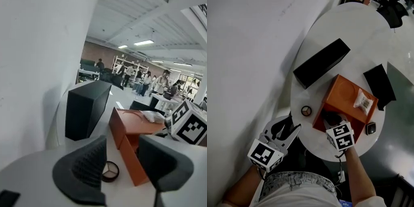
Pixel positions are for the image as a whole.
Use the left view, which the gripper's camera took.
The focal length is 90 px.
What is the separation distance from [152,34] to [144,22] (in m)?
1.001

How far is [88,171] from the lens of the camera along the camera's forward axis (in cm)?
7.4

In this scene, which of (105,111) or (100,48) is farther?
(100,48)

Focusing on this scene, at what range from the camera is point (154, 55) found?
3.974m

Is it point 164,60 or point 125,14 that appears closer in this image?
point 125,14

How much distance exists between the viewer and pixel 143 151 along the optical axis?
0.281 feet

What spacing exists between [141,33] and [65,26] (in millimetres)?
3659

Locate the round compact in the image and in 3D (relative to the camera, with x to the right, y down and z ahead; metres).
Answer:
(110, 170), at (0.010, 0.156, 0.197)

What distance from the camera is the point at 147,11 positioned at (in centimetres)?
144.8

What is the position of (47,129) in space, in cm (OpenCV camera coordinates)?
(-17.7, 8.4, 27.8)

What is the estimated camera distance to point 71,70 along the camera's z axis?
77.1cm

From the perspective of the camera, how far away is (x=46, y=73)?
8.34 inches

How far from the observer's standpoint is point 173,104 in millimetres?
2514

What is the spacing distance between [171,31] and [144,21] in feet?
3.202

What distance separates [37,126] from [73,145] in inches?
6.94

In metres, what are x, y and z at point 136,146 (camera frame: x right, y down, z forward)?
(0.107, 0.149, 0.295)

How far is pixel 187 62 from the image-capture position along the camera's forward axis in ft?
9.616

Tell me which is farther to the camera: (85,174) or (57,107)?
(57,107)
